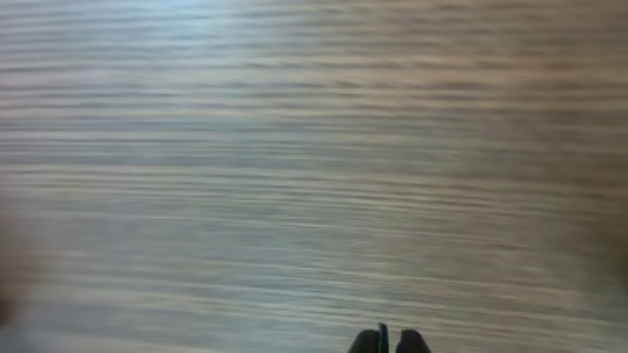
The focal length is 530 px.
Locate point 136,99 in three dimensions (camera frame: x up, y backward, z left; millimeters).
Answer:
(23, -166, 52)

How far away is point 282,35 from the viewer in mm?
144

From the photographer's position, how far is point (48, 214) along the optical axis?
19.2cm

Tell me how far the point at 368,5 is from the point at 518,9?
38 mm

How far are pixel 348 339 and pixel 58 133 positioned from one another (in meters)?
0.112

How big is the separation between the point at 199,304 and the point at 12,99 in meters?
0.088

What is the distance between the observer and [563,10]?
118mm

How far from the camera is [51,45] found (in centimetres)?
17.0

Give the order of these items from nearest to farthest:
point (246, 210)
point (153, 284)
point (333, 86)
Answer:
point (333, 86) < point (246, 210) < point (153, 284)

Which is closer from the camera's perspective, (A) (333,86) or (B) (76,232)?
(A) (333,86)

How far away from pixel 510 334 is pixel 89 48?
15.0 cm

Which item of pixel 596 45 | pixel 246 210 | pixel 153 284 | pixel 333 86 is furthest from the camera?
pixel 153 284

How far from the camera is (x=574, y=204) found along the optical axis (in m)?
0.131

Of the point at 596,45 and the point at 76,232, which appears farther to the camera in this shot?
the point at 76,232

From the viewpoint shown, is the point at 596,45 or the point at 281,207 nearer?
the point at 596,45

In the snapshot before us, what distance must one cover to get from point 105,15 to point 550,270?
5.71 inches

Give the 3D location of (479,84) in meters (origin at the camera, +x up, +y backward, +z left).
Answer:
(0.023, -0.130, -0.042)

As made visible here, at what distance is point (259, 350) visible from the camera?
182 mm

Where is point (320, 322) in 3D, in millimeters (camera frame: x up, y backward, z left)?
(-46, -170, -3)

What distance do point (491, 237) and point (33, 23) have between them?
149mm

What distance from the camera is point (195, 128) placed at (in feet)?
0.534

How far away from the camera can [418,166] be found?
0.468 feet

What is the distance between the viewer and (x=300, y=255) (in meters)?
0.165
